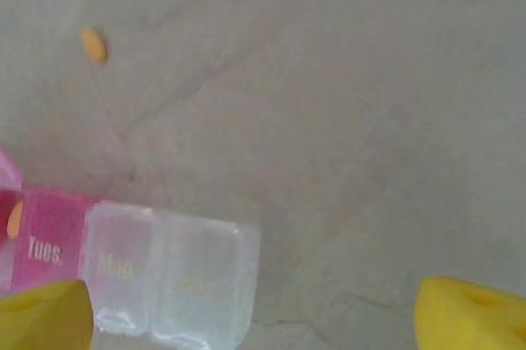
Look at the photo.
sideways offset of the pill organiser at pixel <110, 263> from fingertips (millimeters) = left 46
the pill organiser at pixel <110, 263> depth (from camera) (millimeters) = 151
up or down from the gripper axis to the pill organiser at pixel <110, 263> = down
